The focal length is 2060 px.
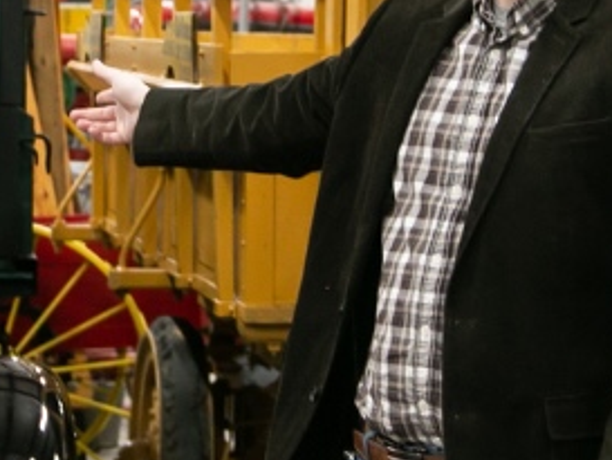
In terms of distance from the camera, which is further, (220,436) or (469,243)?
(220,436)

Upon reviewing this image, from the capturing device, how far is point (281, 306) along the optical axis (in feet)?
16.2

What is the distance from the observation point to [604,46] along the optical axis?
2.39 meters

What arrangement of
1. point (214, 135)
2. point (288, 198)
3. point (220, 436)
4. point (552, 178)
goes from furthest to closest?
1. point (220, 436)
2. point (288, 198)
3. point (214, 135)
4. point (552, 178)

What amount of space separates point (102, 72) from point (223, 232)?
2.14 meters

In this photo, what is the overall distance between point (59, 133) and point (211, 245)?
243 centimetres

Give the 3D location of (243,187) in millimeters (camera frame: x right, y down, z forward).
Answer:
(-151, -103, 4963)

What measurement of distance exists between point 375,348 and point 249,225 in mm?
2399

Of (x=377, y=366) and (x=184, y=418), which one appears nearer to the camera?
(x=377, y=366)

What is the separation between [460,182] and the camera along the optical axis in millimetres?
2469

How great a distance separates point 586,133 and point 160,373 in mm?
3513

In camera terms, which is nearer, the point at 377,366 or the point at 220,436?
the point at 377,366

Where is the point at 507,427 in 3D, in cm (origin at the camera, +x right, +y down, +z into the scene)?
(23, 23, 241)

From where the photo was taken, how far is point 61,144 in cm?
769

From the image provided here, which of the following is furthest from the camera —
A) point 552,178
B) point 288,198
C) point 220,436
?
point 220,436

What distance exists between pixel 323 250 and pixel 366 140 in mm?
152

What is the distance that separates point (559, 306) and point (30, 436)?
2.10 metres

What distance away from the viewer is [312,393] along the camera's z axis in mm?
2628

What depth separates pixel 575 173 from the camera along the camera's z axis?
7.81ft

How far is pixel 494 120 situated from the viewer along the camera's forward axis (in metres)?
2.46

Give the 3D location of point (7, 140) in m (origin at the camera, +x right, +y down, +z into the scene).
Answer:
(-0.79, -0.24, 5.44)

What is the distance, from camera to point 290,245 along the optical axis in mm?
4931

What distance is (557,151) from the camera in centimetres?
238
